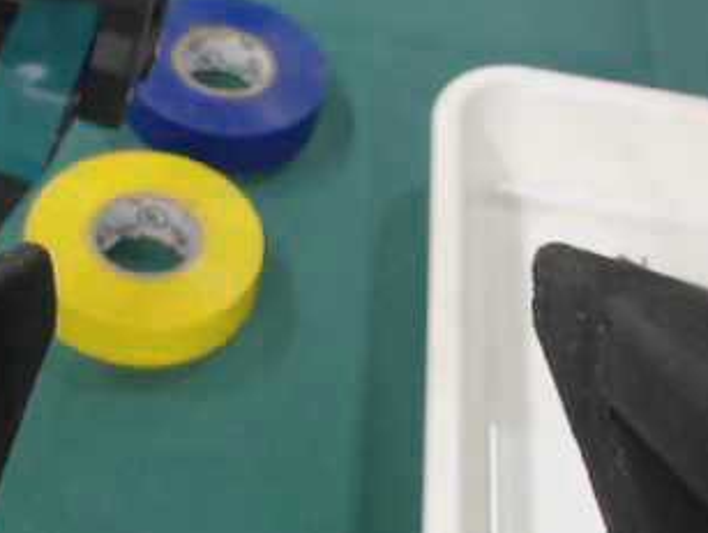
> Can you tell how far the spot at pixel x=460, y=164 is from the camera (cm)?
~47.0 centimetres
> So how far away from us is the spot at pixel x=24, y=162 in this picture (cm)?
~32.5 centimetres
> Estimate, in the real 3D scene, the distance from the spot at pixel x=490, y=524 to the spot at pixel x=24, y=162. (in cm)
~18.0 centimetres
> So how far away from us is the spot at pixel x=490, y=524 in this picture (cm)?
~43.0 centimetres
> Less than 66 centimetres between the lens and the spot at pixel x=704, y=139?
Yes
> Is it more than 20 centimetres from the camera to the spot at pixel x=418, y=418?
Yes
